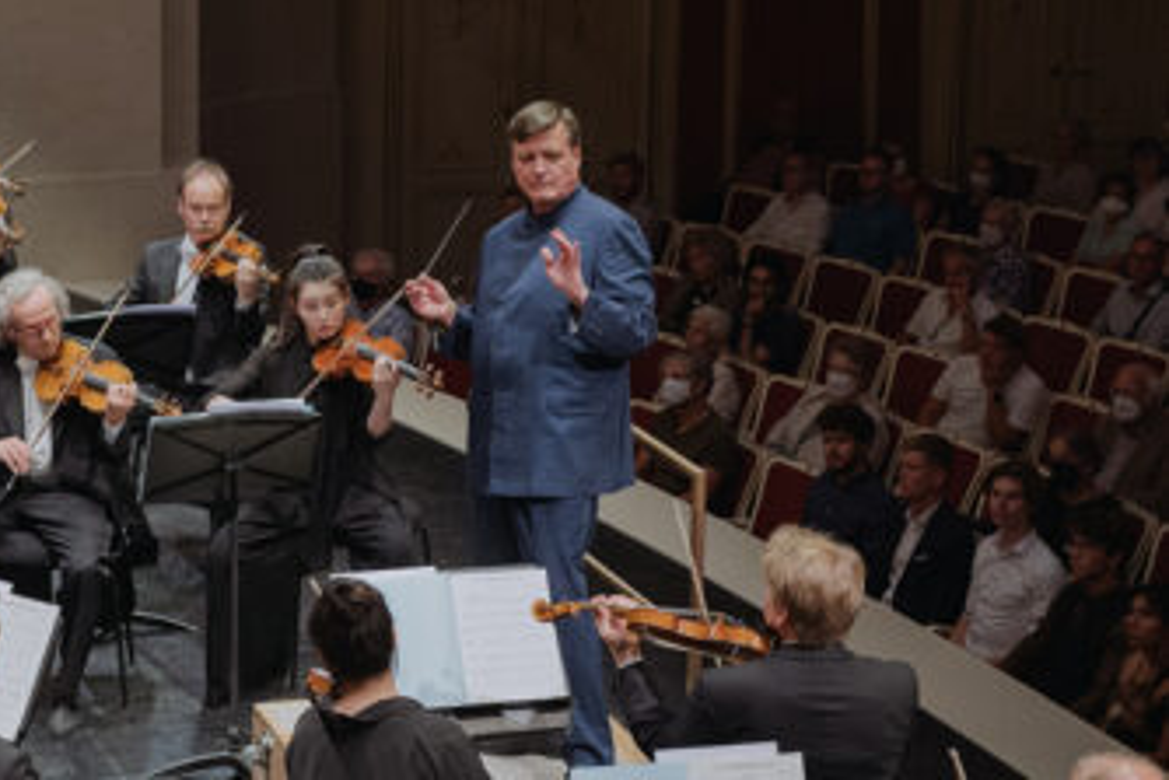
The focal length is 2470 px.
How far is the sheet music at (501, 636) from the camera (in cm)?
500.0
